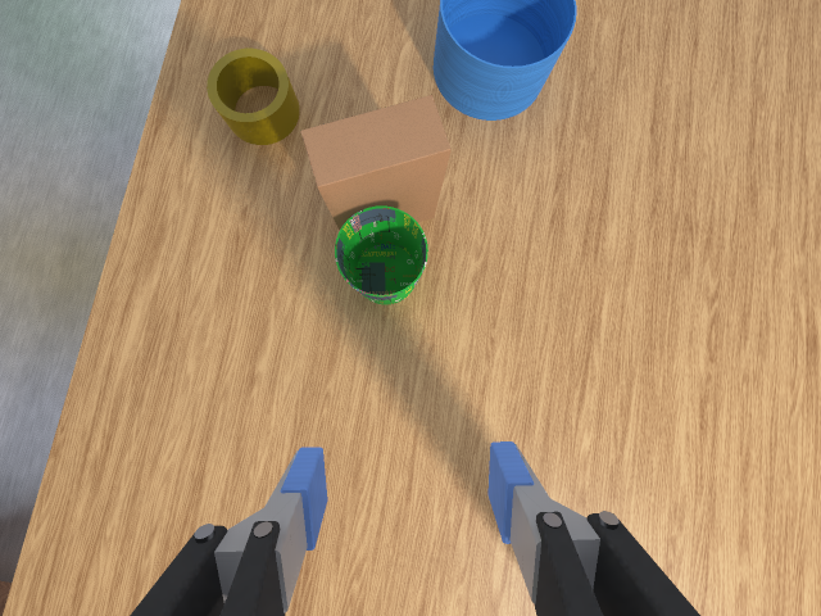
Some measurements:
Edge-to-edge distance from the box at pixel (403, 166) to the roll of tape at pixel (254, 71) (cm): 11.7
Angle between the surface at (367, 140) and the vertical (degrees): 90
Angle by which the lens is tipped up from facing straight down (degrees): 7
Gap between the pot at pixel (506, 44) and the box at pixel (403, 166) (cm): 11.5
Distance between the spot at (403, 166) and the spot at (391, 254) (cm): 15.6
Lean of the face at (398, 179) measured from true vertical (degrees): 0
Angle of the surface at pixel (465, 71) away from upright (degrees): 0
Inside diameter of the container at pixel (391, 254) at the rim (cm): 8.9
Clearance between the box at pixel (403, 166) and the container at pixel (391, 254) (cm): 0.7
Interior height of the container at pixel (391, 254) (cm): 10.4
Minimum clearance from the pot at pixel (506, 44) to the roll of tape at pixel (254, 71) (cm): 19.2
